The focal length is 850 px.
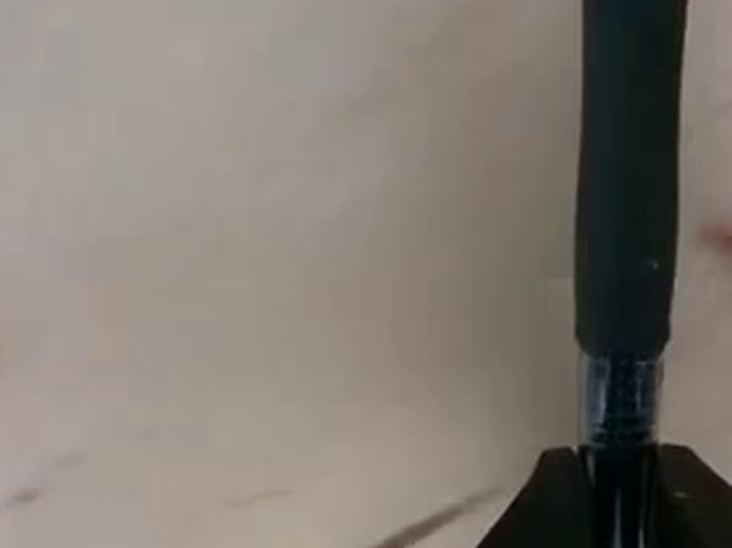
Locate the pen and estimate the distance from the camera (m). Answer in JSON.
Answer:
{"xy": [628, 148], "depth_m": 0.081}

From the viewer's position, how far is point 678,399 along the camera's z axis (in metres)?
0.113

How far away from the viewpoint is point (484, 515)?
0.395 ft

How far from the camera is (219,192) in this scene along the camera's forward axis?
117mm

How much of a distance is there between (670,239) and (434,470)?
0.052 metres

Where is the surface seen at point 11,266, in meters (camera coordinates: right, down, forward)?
(-0.046, -0.001, 0.123)

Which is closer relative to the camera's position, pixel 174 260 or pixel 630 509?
pixel 630 509

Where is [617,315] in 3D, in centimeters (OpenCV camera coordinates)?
(2.6, 0.4, 8.5)

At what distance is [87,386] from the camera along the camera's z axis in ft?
0.410

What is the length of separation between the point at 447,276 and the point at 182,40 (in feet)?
0.145

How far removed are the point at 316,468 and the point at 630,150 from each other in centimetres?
6.6

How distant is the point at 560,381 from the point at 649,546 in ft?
0.118

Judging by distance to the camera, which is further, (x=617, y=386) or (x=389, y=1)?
(x=389, y=1)

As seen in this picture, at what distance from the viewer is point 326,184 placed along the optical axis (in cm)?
11.4

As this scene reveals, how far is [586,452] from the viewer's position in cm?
9.5

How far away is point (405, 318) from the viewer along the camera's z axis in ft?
0.382

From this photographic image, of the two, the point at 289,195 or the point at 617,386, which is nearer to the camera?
the point at 617,386

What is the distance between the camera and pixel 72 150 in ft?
0.388
